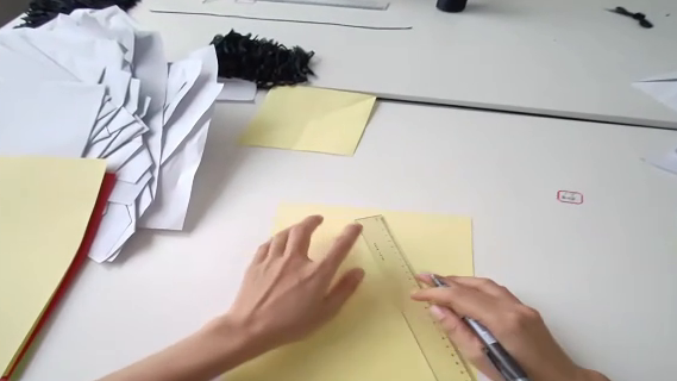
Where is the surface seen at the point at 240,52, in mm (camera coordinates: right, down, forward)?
(-134, -231, 609)

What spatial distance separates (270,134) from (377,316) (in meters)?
0.342

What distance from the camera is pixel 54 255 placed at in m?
0.359

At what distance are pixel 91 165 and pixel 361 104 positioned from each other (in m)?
0.348

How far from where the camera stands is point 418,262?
0.363 meters

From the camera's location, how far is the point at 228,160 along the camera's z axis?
49.0 cm

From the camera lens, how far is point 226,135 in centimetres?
53.0

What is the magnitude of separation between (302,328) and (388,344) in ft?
0.280

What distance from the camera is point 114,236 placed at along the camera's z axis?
379 millimetres

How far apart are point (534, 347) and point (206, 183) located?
39.7 cm

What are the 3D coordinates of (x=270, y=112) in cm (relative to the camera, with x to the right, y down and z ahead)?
(-9.1, -12.7, 56.2)

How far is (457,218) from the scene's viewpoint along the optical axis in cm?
41.6

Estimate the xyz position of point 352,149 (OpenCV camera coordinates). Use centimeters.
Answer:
(1.6, -6.0, 50.6)

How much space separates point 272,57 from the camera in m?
0.621

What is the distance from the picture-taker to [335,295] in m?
0.290

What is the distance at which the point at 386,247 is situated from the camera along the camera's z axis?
38.1 centimetres
